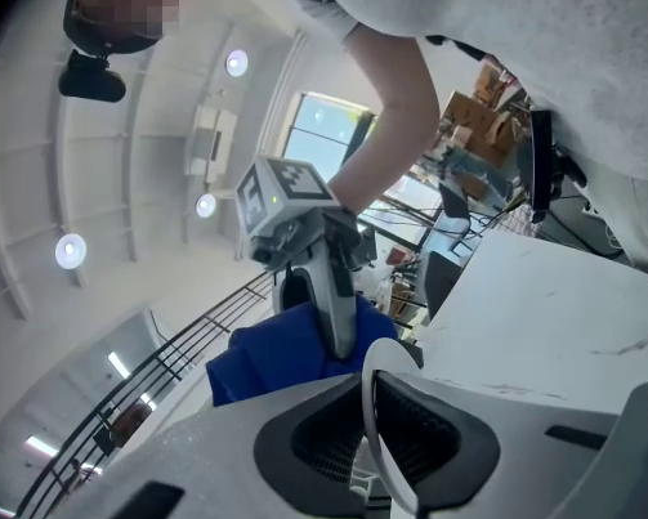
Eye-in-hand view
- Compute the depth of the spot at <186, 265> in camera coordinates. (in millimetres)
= 4963
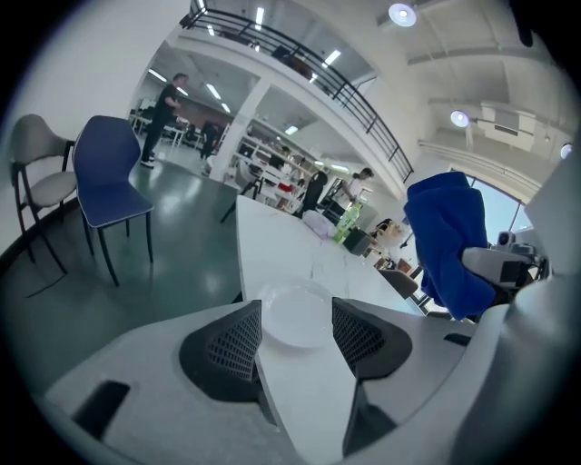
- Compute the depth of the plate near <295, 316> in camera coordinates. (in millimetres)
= 191
